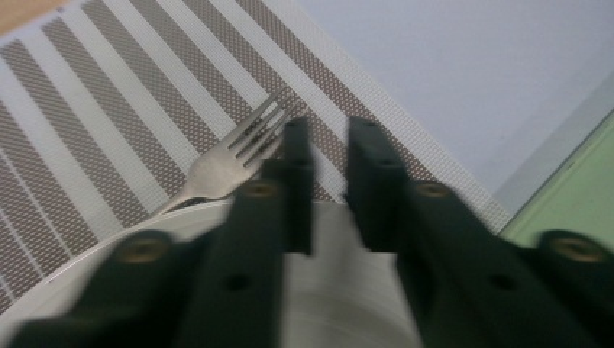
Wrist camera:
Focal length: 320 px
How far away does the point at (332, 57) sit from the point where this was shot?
7 inches.
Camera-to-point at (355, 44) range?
7 inches.
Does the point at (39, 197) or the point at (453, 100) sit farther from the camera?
The point at (453, 100).
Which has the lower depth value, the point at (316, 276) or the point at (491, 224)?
The point at (316, 276).
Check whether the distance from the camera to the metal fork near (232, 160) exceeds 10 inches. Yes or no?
No.
